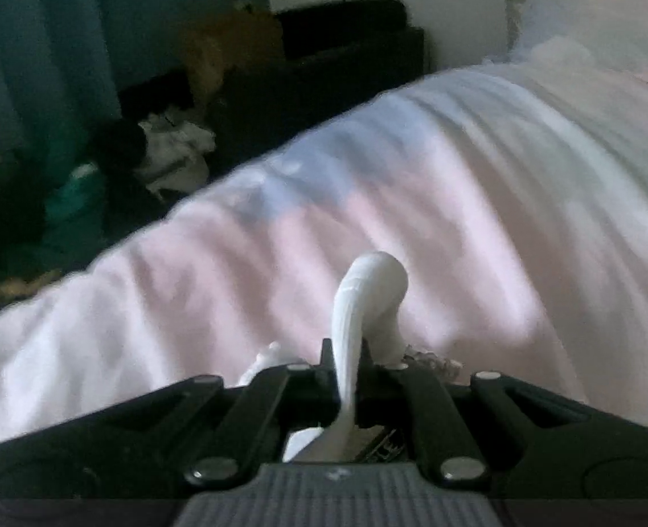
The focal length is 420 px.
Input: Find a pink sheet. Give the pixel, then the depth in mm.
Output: (504, 235), 218 millimeters
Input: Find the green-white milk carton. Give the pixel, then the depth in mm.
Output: not visible
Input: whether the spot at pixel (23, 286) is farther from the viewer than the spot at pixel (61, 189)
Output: nope
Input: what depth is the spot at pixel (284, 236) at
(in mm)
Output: 257
